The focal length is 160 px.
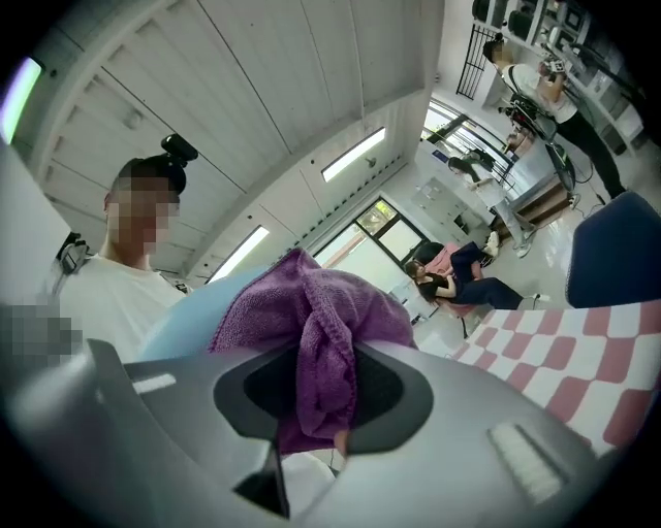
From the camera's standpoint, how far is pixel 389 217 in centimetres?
375.2

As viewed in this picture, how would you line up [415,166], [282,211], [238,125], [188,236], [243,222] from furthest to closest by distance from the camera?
[415,166], [282,211], [243,222], [188,236], [238,125]

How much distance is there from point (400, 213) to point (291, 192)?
9.097ft

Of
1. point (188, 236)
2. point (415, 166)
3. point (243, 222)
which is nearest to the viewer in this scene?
point (188, 236)

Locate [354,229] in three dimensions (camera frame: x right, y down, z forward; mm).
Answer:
(770, -754, 3940)

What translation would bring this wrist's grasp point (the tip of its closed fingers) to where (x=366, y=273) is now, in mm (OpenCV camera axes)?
(1001, 310, 3575)

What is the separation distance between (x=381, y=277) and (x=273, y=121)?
353.7cm

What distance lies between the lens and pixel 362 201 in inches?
145.27

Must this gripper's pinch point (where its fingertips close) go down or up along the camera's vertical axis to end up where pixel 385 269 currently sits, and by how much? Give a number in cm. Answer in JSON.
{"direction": "down", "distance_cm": 20.9}

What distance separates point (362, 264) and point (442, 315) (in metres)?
2.060

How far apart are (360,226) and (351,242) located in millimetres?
497

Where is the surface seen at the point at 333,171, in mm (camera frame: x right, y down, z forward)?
(115, -1202, 1996)

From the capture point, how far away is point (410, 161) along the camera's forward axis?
3.494 m

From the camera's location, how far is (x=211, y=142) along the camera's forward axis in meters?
1.106

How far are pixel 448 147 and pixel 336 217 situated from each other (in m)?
4.021

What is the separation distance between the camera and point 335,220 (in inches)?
145.55

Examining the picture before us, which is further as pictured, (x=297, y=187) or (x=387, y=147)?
(x=387, y=147)

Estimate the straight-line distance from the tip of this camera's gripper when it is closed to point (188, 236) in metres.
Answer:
2.414

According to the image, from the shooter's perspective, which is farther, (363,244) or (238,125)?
(363,244)

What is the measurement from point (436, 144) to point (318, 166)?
4.006 m

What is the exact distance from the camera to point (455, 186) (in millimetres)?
2845

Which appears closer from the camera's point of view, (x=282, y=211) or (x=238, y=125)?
(x=238, y=125)

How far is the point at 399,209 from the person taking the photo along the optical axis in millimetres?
3553

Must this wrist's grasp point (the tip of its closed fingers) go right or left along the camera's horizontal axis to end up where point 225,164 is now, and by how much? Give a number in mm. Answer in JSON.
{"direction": "left", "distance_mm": 1064}

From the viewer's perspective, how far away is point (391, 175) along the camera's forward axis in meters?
3.572

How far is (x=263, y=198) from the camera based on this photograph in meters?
1.875

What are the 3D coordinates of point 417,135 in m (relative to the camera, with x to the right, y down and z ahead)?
(2.130, -2.826, 2.723)
